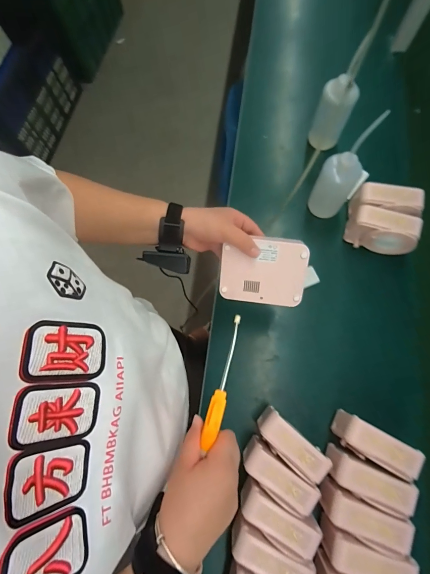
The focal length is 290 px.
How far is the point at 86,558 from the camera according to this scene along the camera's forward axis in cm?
20.2

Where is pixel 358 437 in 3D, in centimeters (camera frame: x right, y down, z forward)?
(24.1, 25.3, 49.5)

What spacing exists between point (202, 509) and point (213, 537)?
0.03m

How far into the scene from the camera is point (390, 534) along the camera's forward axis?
0.46 meters

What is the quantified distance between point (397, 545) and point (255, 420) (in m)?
0.28

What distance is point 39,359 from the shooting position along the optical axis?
0.646ft

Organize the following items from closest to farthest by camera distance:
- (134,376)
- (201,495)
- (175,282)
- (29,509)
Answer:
1. (29,509)
2. (134,376)
3. (201,495)
4. (175,282)

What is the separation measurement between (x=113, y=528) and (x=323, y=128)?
796 millimetres

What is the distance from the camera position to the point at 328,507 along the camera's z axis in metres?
0.48

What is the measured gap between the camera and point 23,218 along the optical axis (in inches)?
8.15

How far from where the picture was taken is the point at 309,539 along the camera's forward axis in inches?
17.94

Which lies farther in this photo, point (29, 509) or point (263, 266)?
point (263, 266)

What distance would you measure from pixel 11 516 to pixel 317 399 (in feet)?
1.94

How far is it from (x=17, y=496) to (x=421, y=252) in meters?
0.77

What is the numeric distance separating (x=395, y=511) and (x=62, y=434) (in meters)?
0.53

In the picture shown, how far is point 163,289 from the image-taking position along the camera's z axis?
118.5cm

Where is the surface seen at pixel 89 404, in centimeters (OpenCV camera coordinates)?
(-9.4, 8.8, 22.0)

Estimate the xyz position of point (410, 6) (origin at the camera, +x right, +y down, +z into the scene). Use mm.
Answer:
(488, -698, 733)

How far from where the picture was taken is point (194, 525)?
296 millimetres

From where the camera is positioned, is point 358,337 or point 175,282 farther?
point 175,282

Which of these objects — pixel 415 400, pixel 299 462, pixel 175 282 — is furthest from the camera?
pixel 175 282

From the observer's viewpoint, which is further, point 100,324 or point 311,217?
point 311,217

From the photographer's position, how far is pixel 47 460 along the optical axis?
0.655 ft
